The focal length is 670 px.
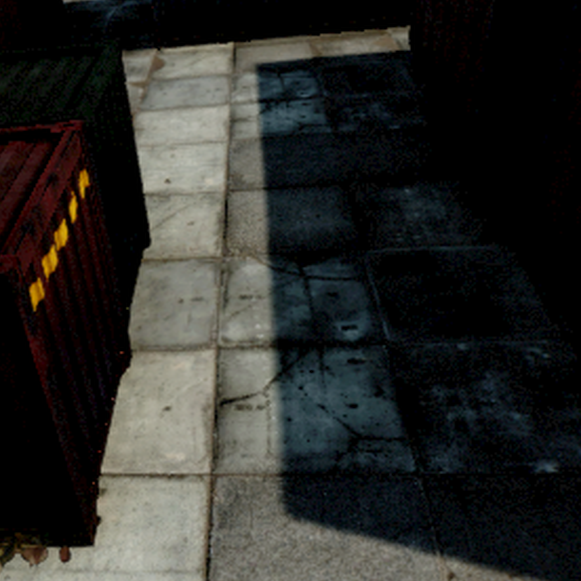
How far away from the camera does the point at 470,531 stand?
6180 mm

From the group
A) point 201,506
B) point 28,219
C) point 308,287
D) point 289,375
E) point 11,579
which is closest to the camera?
point 28,219

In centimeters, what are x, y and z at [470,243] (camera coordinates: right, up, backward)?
(237, 66, -986)

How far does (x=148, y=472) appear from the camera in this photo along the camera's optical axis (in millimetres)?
6581

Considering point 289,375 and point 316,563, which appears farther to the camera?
point 289,375

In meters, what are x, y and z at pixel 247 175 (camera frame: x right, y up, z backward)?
(-0.82, 2.00, -11.73)

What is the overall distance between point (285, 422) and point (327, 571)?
1703mm

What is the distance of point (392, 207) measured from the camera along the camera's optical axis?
10704 millimetres

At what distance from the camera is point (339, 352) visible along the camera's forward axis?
26.4 feet

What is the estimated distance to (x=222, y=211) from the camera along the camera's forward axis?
1075 centimetres

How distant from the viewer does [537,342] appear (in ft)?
26.8

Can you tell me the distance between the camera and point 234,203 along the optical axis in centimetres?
1096

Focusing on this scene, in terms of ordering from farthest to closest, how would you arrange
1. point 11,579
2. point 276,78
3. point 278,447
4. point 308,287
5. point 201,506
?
point 276,78
point 308,287
point 278,447
point 201,506
point 11,579

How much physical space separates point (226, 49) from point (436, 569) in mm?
14848

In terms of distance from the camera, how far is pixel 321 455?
22.3 ft

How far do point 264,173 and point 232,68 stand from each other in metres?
5.77

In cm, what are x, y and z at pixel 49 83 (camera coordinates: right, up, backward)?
(-282, 242, -745)

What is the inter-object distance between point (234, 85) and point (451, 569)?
12.1 metres

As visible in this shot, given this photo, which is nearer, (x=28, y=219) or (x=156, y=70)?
(x=28, y=219)

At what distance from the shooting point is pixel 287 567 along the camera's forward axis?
583 cm

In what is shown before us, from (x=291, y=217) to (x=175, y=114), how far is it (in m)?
5.10

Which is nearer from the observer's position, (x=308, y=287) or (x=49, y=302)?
(x=49, y=302)

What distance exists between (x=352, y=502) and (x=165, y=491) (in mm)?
1755
